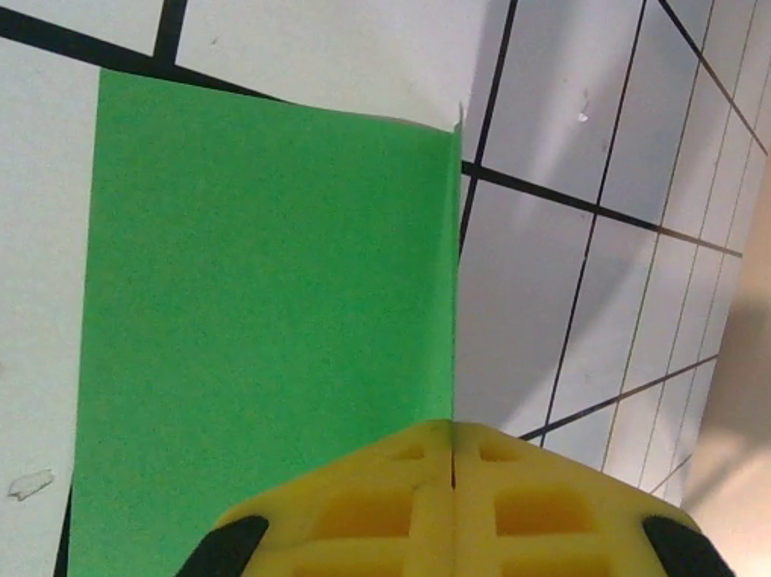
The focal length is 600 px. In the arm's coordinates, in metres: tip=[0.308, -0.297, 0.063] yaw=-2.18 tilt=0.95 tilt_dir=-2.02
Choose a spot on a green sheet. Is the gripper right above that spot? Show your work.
Green sheet: at (274, 240)
Going straight down, the gripper lands at: (242, 353)
Gap right in the picture ≈ 0.011 m
Gap up in the picture ≈ 0.021 m
Picture right, in the arm's axes = (cos(yaw), sin(yaw)) = (cos(-2.18), sin(-2.18)) = (-0.572, -0.820)
Picture up, in the arm's axes = (-sin(yaw), cos(yaw)) = (0.820, -0.572)
Move = gap right × picture right + gap up × picture up = 0.011 × (-0.572, -0.820) + 0.021 × (0.820, -0.572) = (0.011, -0.021) m
Target = tip + move = (0.308, -0.297) + (0.011, -0.021) = (0.319, -0.318) m
Length of the move = √(0.011² + (-0.021)²) = 0.024 m
Lined up (within 0.02 m)? 0.024 ≥ 0.02, so no
